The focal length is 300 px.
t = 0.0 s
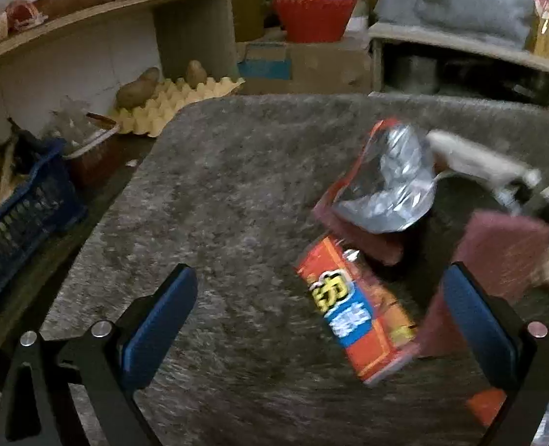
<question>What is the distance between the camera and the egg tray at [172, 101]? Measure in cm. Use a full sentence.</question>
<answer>In camera coordinates, the egg tray at [172, 101] has a depth of 65.1cm.</answer>
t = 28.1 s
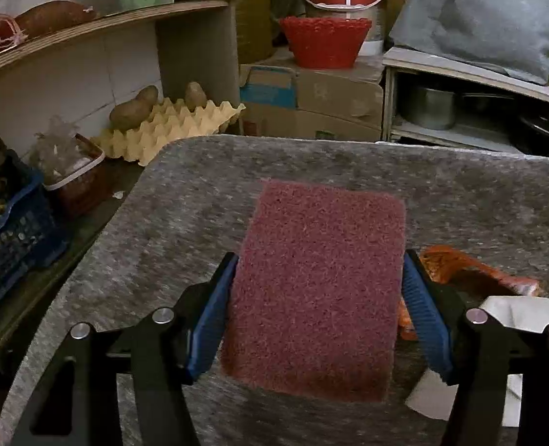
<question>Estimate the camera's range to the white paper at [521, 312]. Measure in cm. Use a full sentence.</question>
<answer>By my estimate, the white paper at [521, 312] is 13.3cm from the camera.</answer>
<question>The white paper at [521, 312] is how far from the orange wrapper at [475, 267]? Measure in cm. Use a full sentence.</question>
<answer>In the real scene, the orange wrapper at [475, 267] and the white paper at [521, 312] are separated by 4.6cm, point to point.</answer>
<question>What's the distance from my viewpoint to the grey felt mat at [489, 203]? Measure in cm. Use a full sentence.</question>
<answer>Looking through the camera, the grey felt mat at [489, 203] is about 25.8cm away.</answer>
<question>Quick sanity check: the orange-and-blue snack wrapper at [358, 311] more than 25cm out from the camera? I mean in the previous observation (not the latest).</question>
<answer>Nope.</answer>
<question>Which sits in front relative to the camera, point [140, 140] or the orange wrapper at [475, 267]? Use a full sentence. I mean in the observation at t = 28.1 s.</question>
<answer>Comparing how far point [140, 140] and the orange wrapper at [475, 267] are from the camera, the nearer is the orange wrapper at [475, 267].</answer>
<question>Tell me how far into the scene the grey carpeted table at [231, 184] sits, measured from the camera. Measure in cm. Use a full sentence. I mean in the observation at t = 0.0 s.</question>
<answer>From the lens, the grey carpeted table at [231, 184] is about 28.5cm away.</answer>
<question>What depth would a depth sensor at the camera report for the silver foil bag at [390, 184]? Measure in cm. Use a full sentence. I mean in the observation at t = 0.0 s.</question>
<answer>The range from the camera to the silver foil bag at [390, 184] is 13.1cm.</answer>
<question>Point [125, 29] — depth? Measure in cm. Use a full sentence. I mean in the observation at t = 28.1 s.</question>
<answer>In camera coordinates, point [125, 29] has a depth of 57.7cm.</answer>
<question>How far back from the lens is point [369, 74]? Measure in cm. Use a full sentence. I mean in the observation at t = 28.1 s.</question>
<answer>Looking through the camera, point [369, 74] is about 58.5cm away.</answer>
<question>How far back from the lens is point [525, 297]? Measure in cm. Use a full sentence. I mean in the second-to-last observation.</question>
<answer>The range from the camera to point [525, 297] is 15.4cm.</answer>
